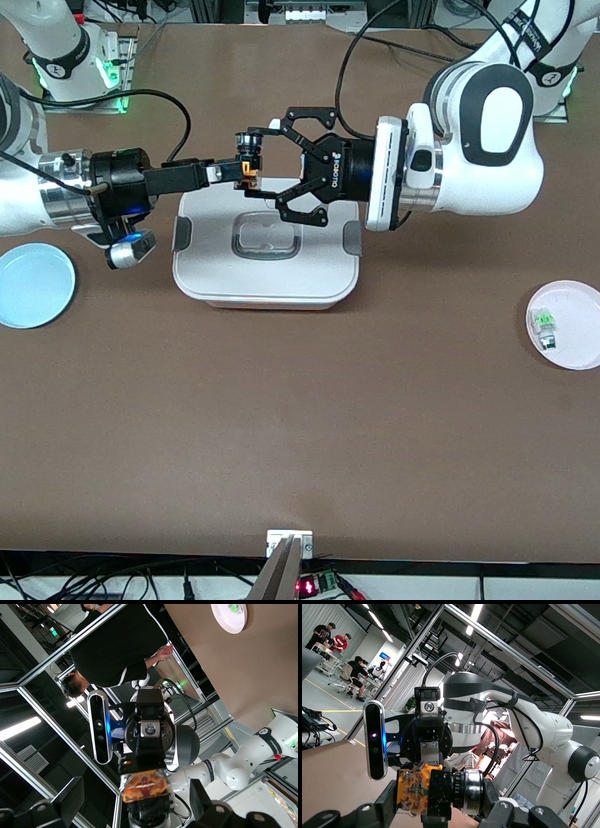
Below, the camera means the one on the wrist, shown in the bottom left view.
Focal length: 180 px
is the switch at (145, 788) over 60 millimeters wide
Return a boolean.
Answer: false
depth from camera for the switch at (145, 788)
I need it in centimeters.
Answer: 19.7 centimeters
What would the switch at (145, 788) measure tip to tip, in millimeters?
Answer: 49 millimeters
